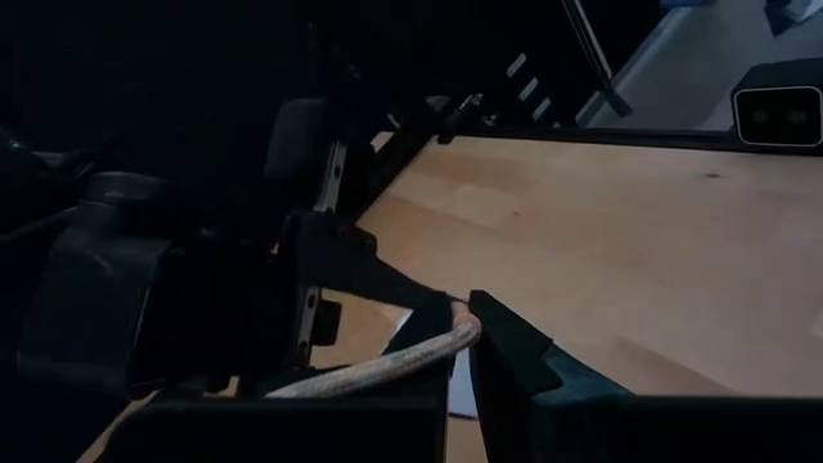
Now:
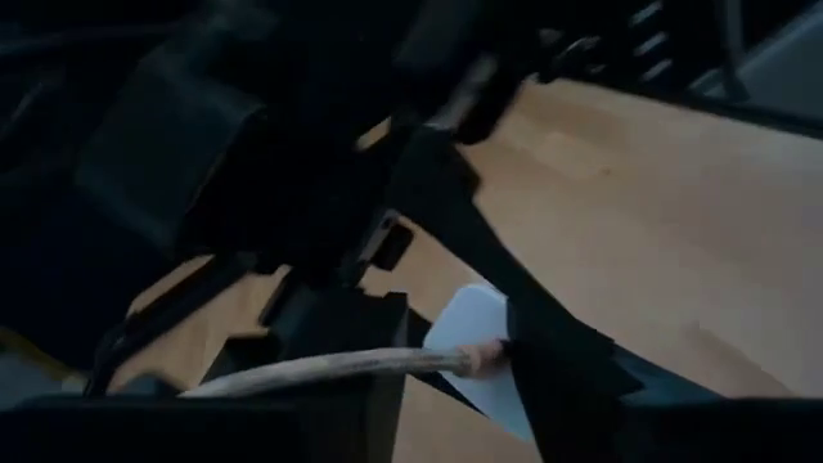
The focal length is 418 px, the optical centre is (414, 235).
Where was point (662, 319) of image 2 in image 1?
[594, 341]
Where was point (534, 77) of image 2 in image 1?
[435, 139]
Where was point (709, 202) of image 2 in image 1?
[605, 221]
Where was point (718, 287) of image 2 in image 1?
[631, 297]
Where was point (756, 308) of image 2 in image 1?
[666, 308]
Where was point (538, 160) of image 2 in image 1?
[455, 216]
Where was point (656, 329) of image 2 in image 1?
[591, 352]
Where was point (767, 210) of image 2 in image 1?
[651, 217]
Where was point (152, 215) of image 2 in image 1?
moved
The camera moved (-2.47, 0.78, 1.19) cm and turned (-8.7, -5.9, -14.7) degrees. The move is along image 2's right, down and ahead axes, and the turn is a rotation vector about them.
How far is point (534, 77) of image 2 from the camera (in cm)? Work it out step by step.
Same point in image 1: (435, 139)
Lens distortion: small
With the camera's turn undone = (435, 139) rotated by (8.7, 5.9, 14.7) degrees = (514, 83)
Parallax in x = 514 - 534 = -20 px
Pixels from centre = 514 - 414 = 100 px
Depth = (focal length * move right - pixels from centre * move ahead) / parallax = (418 * (-2.47) - 100 * 1.19) / (-20) = (-1032.46 - 119) / (-20) = -1151.46 / (-20) = 57.6 cm
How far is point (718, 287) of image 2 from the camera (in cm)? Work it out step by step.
Same point in image 1: (631, 297)
Lens distortion: small
With the camera's turn undone = (631, 297) rotated by (8.7, 5.9, 14.7) degrees = (667, 296)
Parallax in x = 667 - 718 = -51 px
Pixels from centre = 667 - 414 = 253 px
Depth = (focal length * move right - pixels from centre * move ahead) / parallax = (418 * (-2.47) - 253 * 1.19) / (-51) = (-1032.46 - 301.07) / (-51) = -1333.53 / (-51) = 26.1 cm
